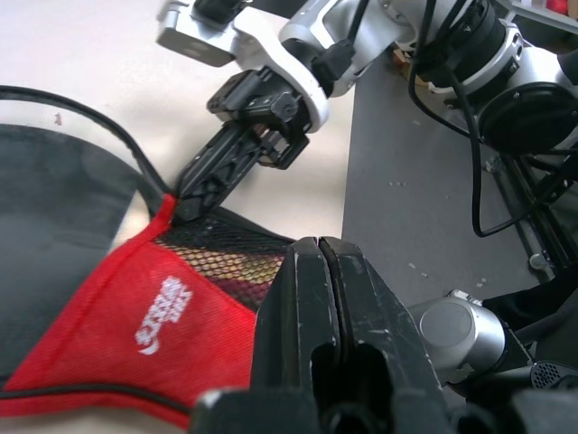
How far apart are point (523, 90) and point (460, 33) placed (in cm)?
6.3

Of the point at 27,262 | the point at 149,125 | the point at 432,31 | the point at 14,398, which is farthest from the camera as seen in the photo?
the point at 149,125

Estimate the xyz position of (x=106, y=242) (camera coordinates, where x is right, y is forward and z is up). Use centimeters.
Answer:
(-10.2, 19.9, -1.3)

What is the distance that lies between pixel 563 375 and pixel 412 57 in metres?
0.277

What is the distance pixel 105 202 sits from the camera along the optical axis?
21.4cm

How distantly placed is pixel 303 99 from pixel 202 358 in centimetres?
15.4

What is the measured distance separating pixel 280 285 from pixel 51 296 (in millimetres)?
154

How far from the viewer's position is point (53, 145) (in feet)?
0.771

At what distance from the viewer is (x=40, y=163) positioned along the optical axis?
22.1 cm

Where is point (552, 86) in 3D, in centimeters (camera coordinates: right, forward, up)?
(17.9, 23.8, 9.0)

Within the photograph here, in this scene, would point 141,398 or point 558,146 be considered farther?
point 558,146

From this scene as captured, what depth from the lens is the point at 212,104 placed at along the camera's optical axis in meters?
0.228

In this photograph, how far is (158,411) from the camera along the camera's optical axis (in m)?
0.157

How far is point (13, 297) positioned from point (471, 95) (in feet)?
1.040

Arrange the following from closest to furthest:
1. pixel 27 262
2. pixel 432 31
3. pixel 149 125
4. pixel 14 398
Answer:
pixel 14 398 → pixel 27 262 → pixel 432 31 → pixel 149 125

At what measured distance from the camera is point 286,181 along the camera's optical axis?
0.979 feet

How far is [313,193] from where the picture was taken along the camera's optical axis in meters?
0.295

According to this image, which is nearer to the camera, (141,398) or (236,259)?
(141,398)

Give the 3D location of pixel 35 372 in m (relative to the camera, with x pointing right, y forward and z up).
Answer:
(-0.107, 0.150, -0.066)

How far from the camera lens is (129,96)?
13.02 inches

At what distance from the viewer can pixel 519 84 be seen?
249 mm

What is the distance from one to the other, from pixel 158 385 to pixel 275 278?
114mm

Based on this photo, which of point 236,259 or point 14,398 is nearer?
point 14,398
